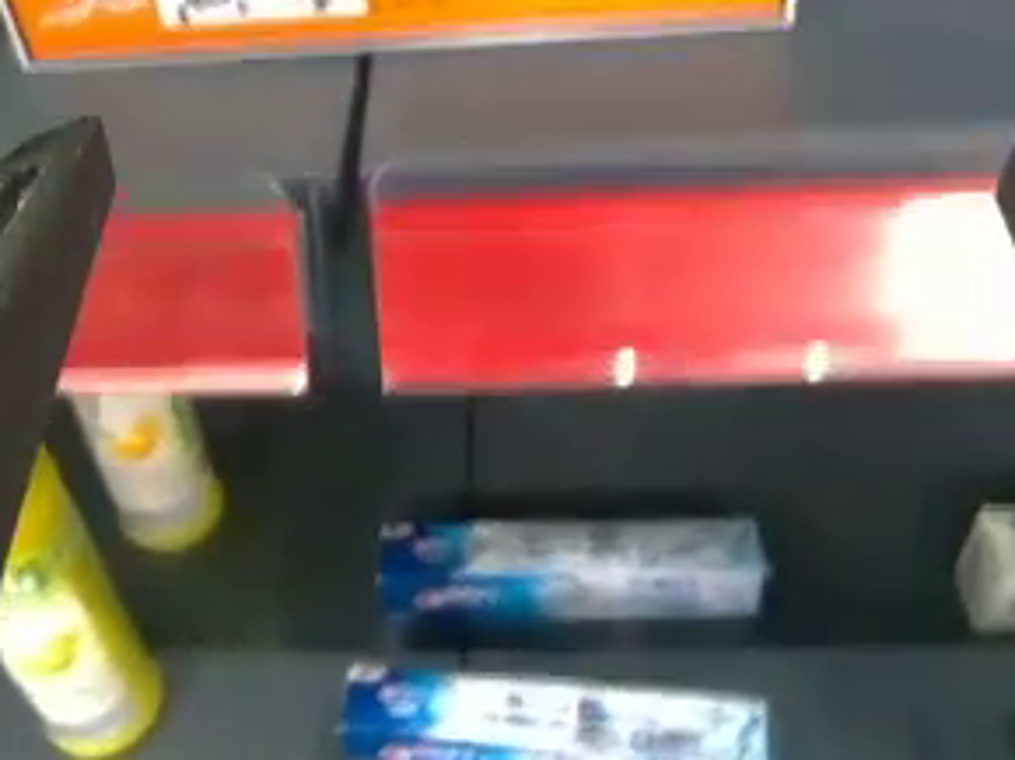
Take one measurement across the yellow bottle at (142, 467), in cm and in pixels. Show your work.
Physical size ≈ 5.2 cm
Endpoints: (106, 481), (201, 445)
Size in pixels = sqrt((201 - 106)^2 + (481 - 445)^2) = 102 px
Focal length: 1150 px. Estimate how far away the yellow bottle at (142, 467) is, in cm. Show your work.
Depth = focal length * physical size / size in pixels = 1150 * 5.2 / 102 = 58.6 cm
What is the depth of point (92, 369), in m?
0.246
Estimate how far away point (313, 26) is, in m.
0.268
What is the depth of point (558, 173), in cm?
23.3
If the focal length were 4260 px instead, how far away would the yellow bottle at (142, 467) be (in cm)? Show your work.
Depth = focal length * physical size / size in pixels = 4260 * 5.2 / 102 = 217.2 cm
